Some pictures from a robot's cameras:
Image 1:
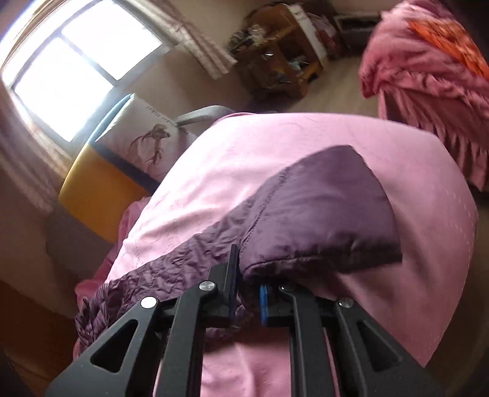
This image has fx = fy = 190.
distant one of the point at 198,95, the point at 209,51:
The point at 198,95
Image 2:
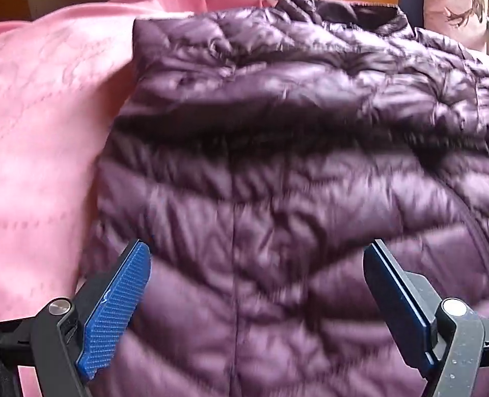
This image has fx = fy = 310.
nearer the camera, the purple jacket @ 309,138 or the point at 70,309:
The point at 70,309
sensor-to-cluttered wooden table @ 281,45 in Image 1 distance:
1174 mm
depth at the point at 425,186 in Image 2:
172 mm
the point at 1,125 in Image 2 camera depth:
233 mm
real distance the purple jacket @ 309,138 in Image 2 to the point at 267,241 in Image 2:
78 mm
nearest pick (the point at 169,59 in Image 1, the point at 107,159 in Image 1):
The point at 107,159 in Image 1
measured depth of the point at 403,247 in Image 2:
143 mm
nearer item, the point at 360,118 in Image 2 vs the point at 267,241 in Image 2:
The point at 267,241 in Image 2
